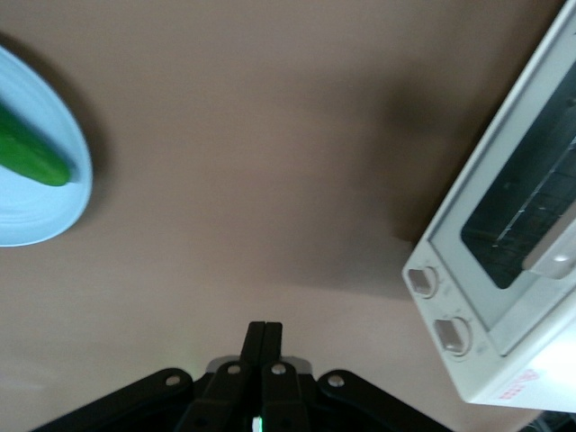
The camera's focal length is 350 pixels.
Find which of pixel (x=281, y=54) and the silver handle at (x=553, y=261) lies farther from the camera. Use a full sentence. Between pixel (x=281, y=54) and the silver handle at (x=553, y=261), the more distant from the lens is pixel (x=281, y=54).
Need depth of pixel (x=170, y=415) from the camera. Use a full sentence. The distance between the camera and pixel (x=170, y=415) comes out to 7.9 centimeters.
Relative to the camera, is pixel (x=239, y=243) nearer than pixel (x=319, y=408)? No.
